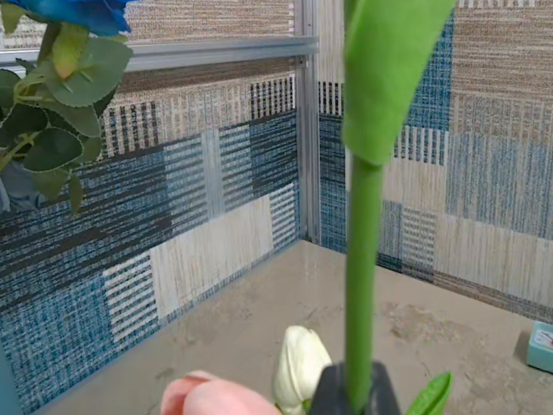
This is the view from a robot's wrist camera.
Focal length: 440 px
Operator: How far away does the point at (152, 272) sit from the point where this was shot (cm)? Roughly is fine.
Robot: Approximately 72 cm.
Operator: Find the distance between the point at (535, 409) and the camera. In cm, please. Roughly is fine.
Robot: Approximately 51 cm.
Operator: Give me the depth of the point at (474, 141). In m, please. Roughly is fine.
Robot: Approximately 0.67 m.
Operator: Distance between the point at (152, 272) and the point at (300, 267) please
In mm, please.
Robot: Approximately 261 mm.
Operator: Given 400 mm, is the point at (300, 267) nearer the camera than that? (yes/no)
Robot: No.
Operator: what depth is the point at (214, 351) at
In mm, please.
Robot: Approximately 663 mm.
